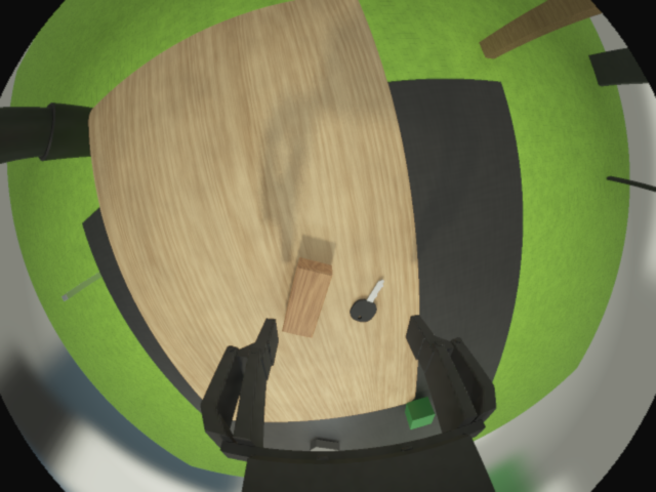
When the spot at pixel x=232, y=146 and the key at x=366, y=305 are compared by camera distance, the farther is the key at x=366, y=305.
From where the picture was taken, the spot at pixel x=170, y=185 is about 6 inches away.
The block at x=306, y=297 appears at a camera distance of 7 inches.
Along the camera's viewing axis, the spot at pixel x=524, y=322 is 52 inches out.
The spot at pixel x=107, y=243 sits 7 inches from the camera.
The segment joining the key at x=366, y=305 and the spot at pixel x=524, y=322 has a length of 82 inches.
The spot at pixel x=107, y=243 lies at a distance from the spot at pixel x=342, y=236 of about 11 inches.
